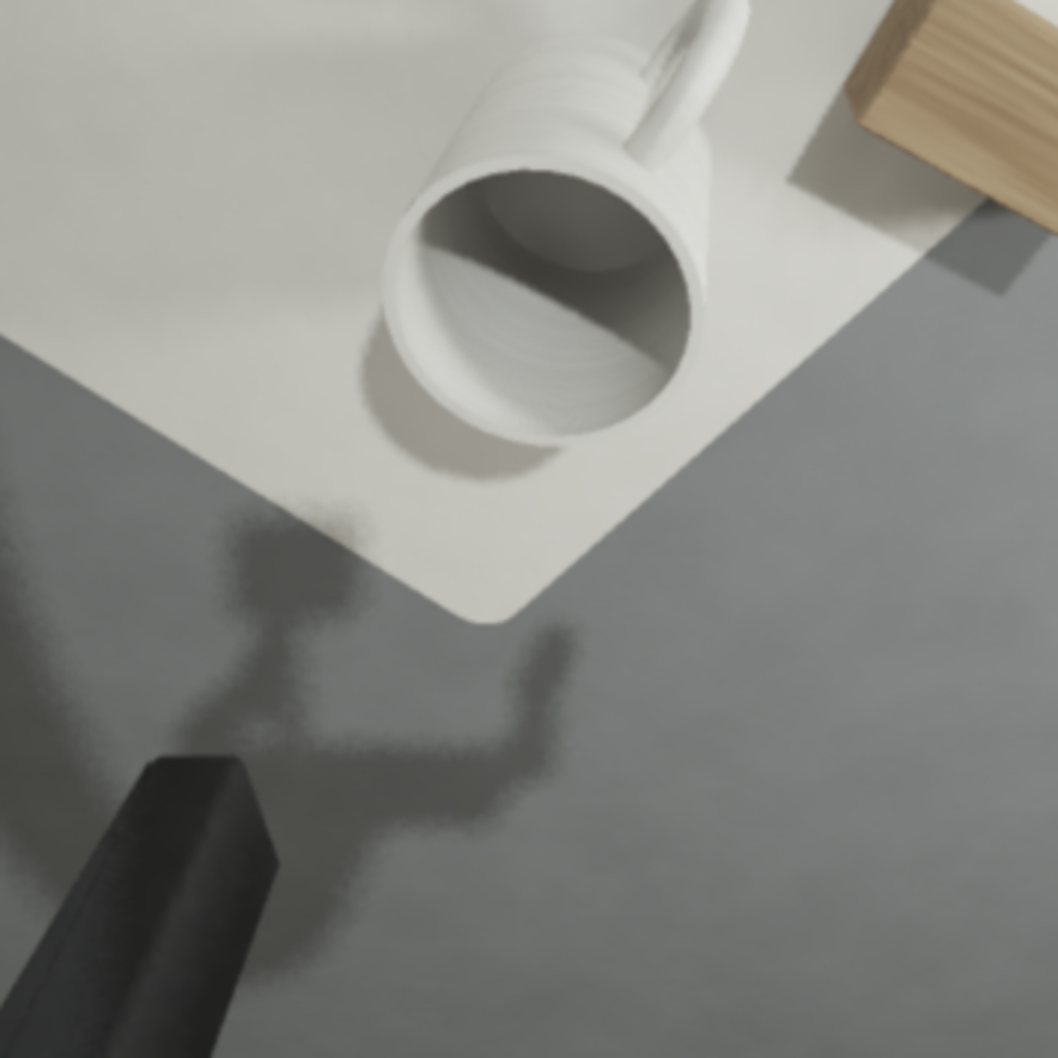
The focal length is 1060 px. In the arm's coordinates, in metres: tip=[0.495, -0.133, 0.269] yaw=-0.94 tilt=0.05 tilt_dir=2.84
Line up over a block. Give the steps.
Block: pixel (1017, 105)
Where the gripper would land: (710, 114)
Error right in the picture ≈ 0.078 m
Error up in the picture ≈ 0.015 m
Picture right, in the arm's axes = (cos(yaw), sin(yaw)) = (cos(-0.94), sin(-0.94)) = (0.590, -0.808)
Picture up, in the arm's axes = (-sin(yaw), cos(yaw)) = (0.808, 0.590)
Move = error right × picture right + error up × picture up = 0.078 × (0.590, -0.808) + 0.015 × (0.808, 0.590) = (0.058, -0.054) m
New position = tip + move = (0.495, -0.133) + (0.058, -0.054) = (0.553, -0.187) m
Distance to move = √(0.058² + (-0.054)²) = 0.079 m
Lined up already (within 0.02 m)? 0.079 ≥ 0.02, so no
